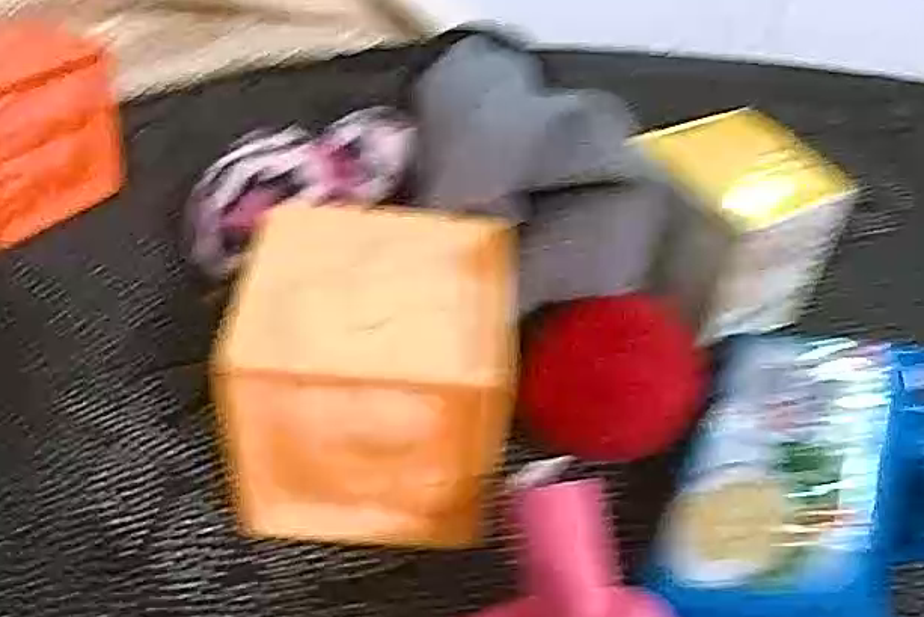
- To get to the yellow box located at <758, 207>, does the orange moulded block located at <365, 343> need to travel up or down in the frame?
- up
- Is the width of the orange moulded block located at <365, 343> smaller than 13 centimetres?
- yes
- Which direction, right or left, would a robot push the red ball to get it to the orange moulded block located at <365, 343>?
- left
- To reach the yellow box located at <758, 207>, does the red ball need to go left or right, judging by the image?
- right
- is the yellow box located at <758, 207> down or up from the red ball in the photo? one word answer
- up
